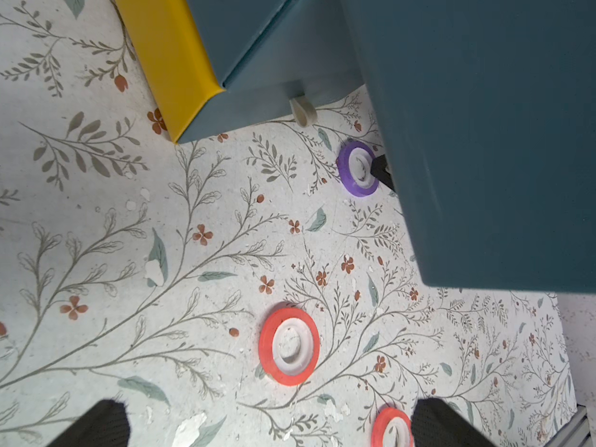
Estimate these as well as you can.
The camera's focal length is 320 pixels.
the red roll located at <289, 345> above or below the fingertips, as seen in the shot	Above.
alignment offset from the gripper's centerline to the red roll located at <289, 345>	0.008m right, 0.099m down.
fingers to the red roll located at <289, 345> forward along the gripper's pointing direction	0.127m.
